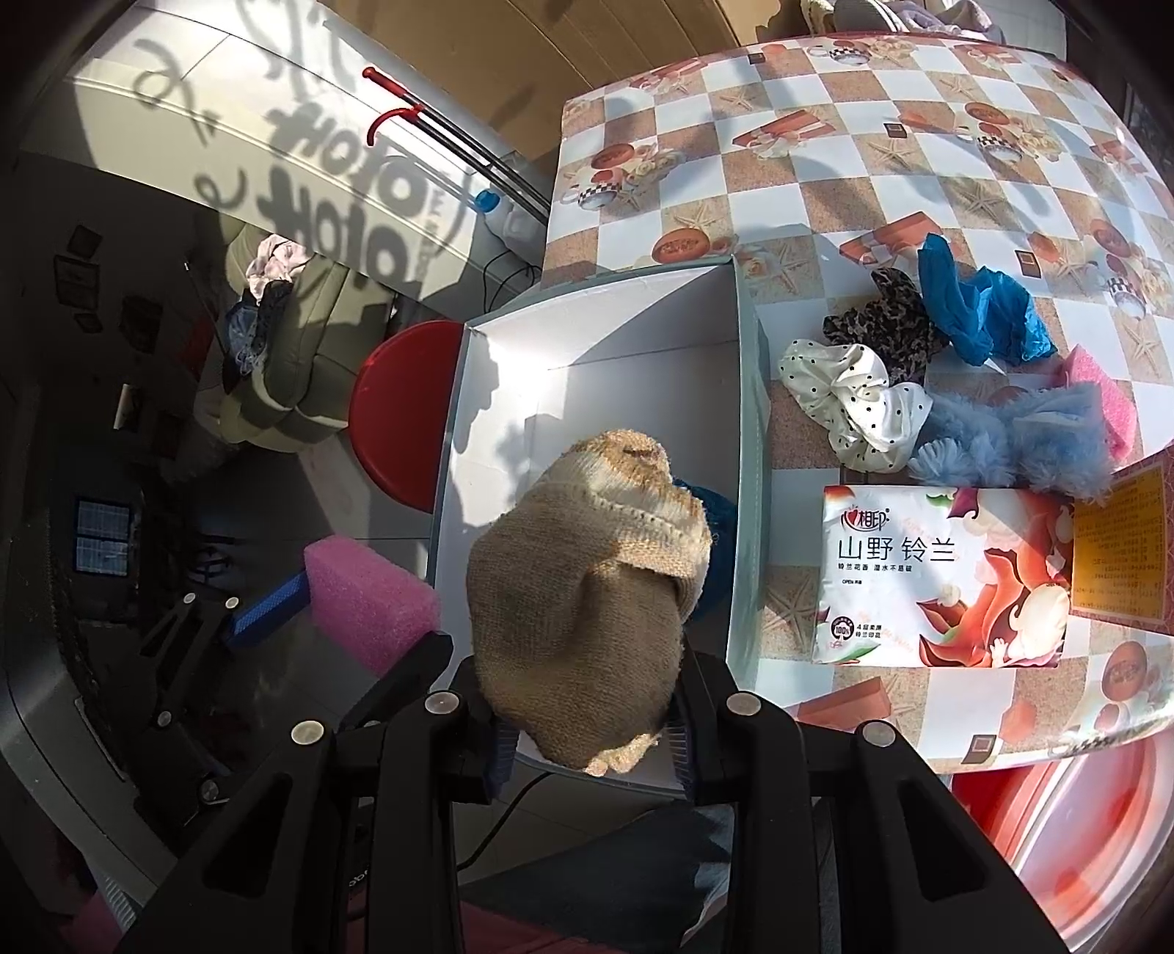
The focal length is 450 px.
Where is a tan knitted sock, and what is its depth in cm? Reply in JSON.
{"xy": [587, 594], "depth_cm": 8.0}
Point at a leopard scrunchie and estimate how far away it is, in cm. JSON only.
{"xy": [884, 332], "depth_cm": 23.4}
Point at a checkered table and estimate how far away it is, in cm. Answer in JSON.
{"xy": [842, 170], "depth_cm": 26.8}
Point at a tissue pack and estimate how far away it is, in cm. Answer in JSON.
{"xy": [947, 580], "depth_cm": 16.8}
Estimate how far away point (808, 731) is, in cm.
7.3
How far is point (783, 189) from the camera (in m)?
0.297
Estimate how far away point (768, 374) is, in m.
0.286
